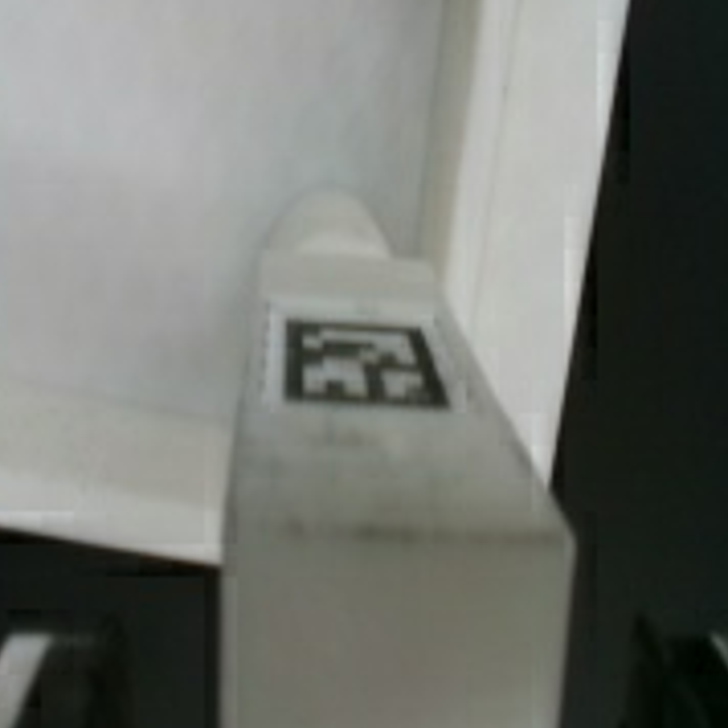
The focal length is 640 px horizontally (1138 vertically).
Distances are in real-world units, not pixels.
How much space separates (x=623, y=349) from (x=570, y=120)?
0.178 ft

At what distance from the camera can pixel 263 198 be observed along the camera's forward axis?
0.14m

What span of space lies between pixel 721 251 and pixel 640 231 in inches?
0.86

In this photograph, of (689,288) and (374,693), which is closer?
(374,693)

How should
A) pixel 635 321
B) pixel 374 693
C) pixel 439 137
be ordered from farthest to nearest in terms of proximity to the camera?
pixel 635 321
pixel 439 137
pixel 374 693

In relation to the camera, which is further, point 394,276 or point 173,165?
point 173,165

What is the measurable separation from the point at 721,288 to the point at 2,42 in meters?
0.17

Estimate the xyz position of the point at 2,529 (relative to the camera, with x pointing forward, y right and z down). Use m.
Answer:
(0.148, -0.084, 0.022)

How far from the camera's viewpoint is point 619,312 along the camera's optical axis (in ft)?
0.52

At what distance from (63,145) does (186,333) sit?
0.109 feet

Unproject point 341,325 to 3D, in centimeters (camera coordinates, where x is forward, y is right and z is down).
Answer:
(9.2, -0.3, -0.3)

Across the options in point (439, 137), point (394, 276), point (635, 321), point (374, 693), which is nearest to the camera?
point (374, 693)

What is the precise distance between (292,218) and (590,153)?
59mm

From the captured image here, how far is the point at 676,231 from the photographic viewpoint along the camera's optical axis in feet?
0.52

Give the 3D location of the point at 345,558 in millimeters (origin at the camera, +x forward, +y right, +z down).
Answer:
(56, -2, 9)

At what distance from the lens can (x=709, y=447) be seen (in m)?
0.17

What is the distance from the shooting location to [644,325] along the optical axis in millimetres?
161

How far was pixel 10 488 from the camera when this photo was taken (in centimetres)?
11.9

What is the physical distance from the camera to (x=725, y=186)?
157mm

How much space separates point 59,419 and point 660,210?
0.14 meters

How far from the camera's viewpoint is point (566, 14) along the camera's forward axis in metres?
0.12

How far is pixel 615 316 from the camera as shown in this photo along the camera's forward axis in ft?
0.52
